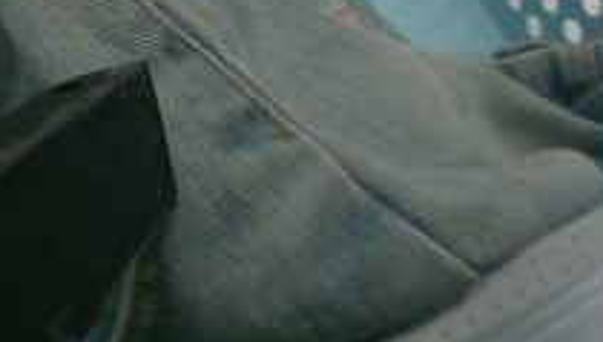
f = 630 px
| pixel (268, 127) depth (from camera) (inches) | 4.5 |
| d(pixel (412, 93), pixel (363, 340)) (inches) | 2.5 |
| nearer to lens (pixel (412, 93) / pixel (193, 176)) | pixel (193, 176) |
